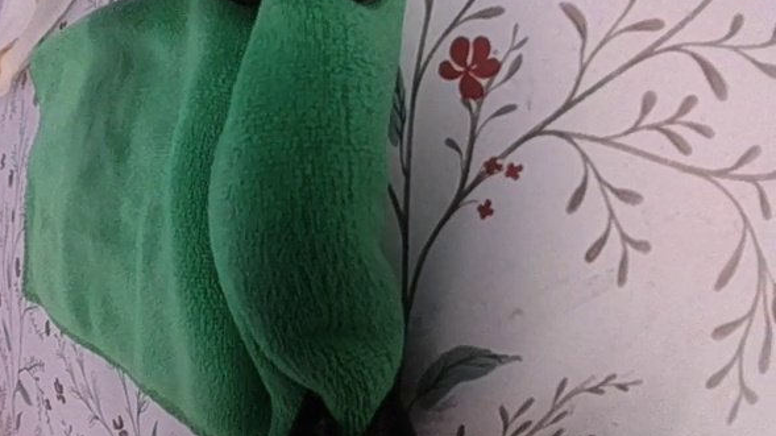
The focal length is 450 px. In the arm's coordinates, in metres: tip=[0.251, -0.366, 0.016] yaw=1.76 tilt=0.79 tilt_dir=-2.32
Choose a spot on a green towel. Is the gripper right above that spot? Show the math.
Green towel: at (268, 149)
Going straight down, the gripper lands at: (377, 383)
Gap right in the image ≈ -0.003 m
Gap up in the image ≈ 0.054 m
Image right, in the arm's axes = (cos(yaw), sin(yaw)) = (cos(1.76), sin(1.76)) = (-0.188, 0.982)
Image up, in the arm's axes = (-sin(yaw), cos(yaw)) = (-0.982, -0.188)
Move = gap right × image right + gap up × image up = -0.003 × (-0.188, 0.982) + 0.054 × (-0.982, -0.188) = (-0.052, -0.013) m
Target = tip + move = (0.251, -0.366) + (-0.052, -0.013) = (0.199, -0.379) m
Length of the move = √((-0.052)² + (-0.013)²) = 0.054 m
Lined up (within 0.02 m)? 0.054 ≥ 0.02, so no
